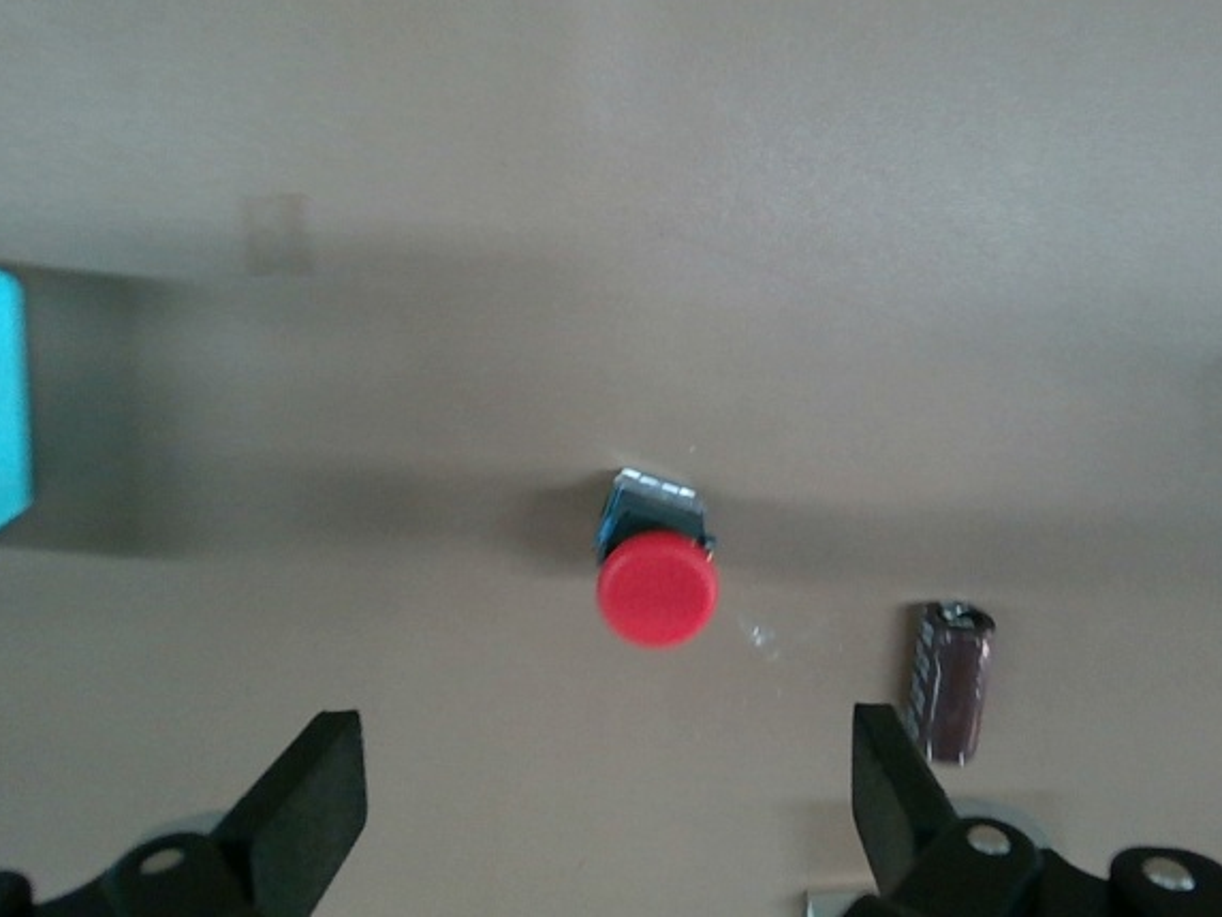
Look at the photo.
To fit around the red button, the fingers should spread four centimetres.
